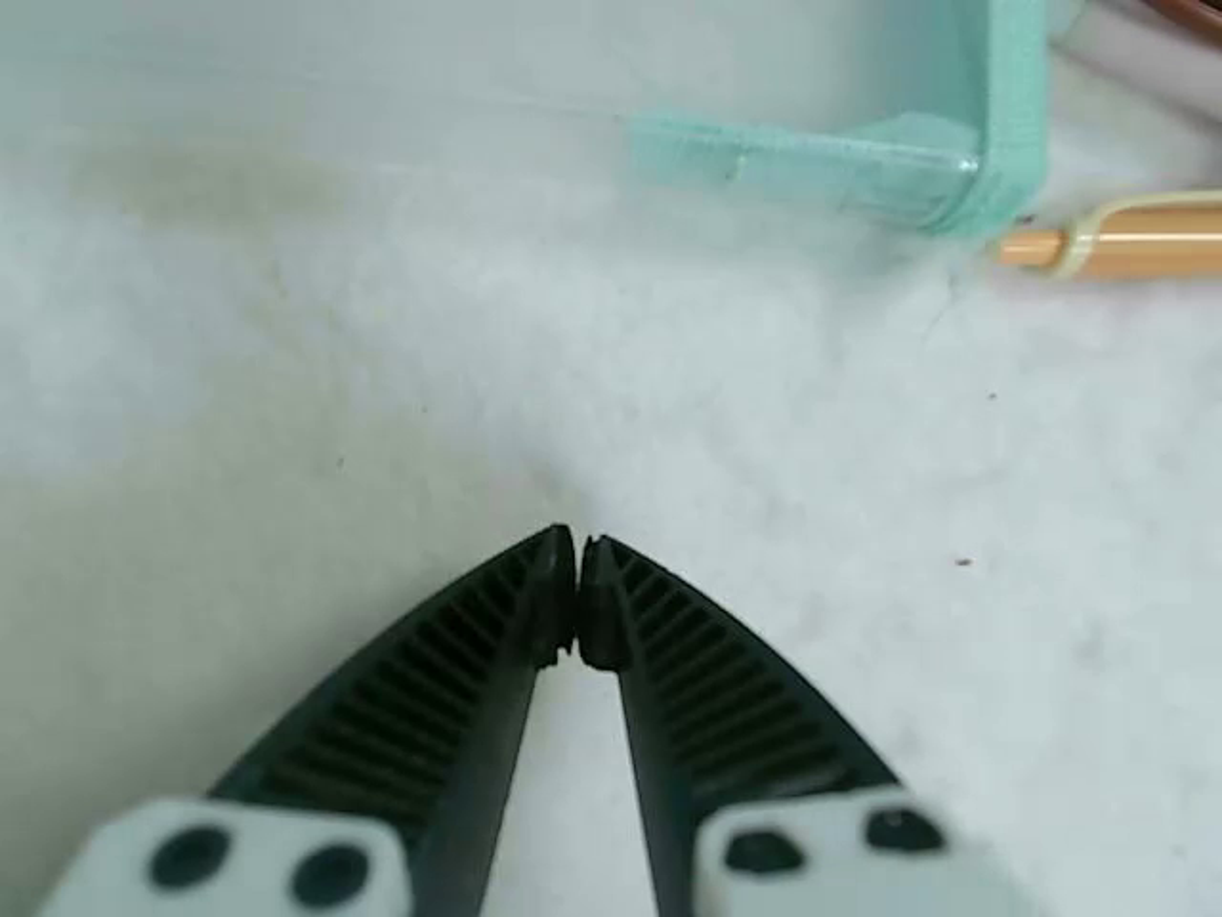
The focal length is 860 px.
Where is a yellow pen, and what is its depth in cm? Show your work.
Pixel: (1127, 239)
Endpoints: (1106, 204), (1109, 280)
Span in the image = sqrt((1109 - 1106)^2 + (280 - 204)^2) = 76 px
True span: about 1.6 cm
Distance = focal length * true span / span in the image = 860 * 1.6 / 76 = 18.1 cm
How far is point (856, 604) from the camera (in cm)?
18.5
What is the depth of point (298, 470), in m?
0.18
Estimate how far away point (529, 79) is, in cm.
19.0
